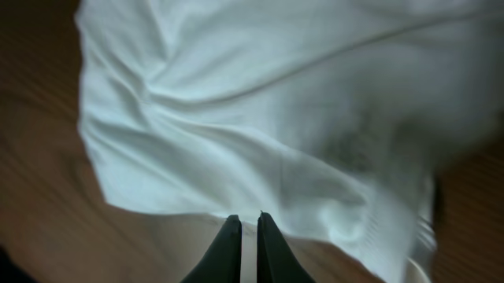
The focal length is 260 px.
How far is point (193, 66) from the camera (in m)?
0.177
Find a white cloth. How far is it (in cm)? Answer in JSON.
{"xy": [287, 108], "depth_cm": 16.5}
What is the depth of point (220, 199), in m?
0.191
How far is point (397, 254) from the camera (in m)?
0.159
